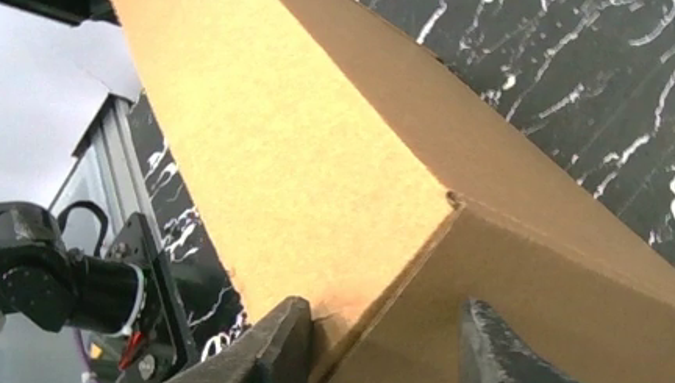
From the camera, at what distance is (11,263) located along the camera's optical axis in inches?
20.45

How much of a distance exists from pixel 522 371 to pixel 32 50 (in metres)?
0.782

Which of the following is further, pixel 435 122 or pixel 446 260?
pixel 435 122

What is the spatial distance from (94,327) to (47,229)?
9.0 centimetres

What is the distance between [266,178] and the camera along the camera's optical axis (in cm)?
18.2

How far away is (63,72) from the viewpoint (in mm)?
798

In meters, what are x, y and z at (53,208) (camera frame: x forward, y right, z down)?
(0.893, -0.350, 0.023)

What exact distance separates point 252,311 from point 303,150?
42mm

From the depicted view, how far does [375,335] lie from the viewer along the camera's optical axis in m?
0.138

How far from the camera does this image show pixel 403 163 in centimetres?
14.5

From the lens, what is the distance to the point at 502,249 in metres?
0.140

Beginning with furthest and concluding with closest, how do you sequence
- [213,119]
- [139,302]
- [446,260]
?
[139,302] → [213,119] → [446,260]

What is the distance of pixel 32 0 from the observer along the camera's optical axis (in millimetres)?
376

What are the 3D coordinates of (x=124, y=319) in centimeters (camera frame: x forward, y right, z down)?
(58.0, -17.4, 10.7)

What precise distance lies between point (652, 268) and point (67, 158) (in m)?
0.775

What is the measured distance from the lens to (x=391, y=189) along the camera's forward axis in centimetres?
14.5

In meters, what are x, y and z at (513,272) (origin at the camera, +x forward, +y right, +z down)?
(0.146, 0.039, 0.018)

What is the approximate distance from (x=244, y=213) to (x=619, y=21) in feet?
0.801

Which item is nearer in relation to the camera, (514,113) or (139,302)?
(514,113)

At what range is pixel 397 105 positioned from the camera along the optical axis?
0.180 metres

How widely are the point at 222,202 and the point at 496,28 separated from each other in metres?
0.262

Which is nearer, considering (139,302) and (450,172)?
(450,172)

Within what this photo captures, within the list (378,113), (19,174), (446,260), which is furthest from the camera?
(19,174)
